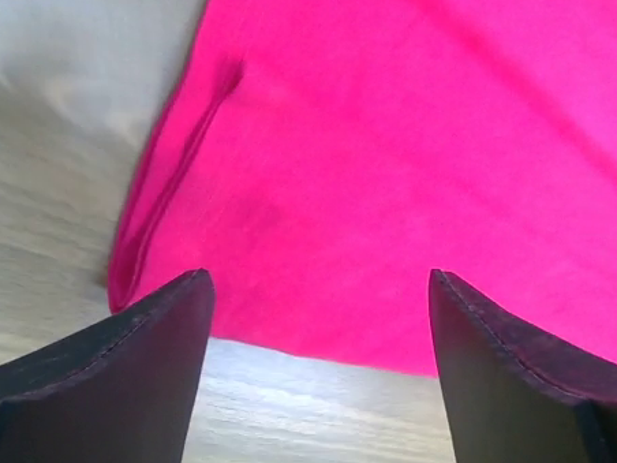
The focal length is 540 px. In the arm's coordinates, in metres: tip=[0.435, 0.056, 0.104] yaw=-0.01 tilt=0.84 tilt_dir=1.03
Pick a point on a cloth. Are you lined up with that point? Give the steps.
Cloth: at (423, 85)
Going straight down, the gripper lands at: (227, 228)
Error right in the picture ≈ 0.100 m
Error up in the picture ≈ 0.060 m
Picture right, in the arm's axes = (cos(yaw), sin(yaw)) = (cos(-0.01), sin(-0.01)) = (1.000, -0.010)
Picture up, in the arm's axes = (-sin(yaw), cos(yaw)) = (0.010, 1.000)
Move = error right × picture right + error up × picture up = 0.100 × (1.000, -0.010) + 0.060 × (0.010, 1.000) = (0.101, 0.059) m
Target = tip + move = (0.435, 0.056) + (0.101, 0.059) = (0.536, 0.115) m
Length of the move = √(0.101² + 0.059²) = 0.117 m
Lined up (within 0.02 m)? 0.117 ≥ 0.02, so no
